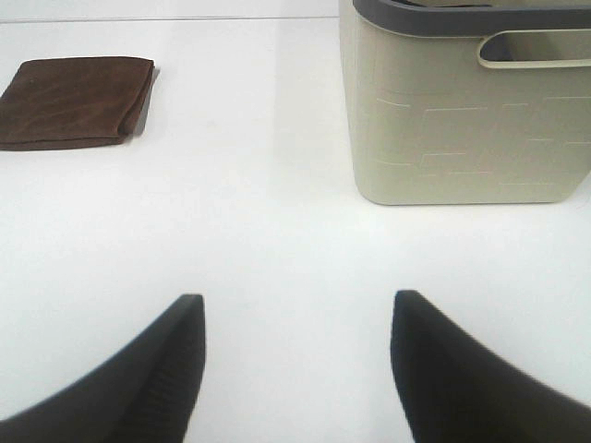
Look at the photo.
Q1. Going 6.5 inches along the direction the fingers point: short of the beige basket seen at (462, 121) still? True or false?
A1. true

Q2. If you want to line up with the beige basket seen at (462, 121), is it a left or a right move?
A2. right

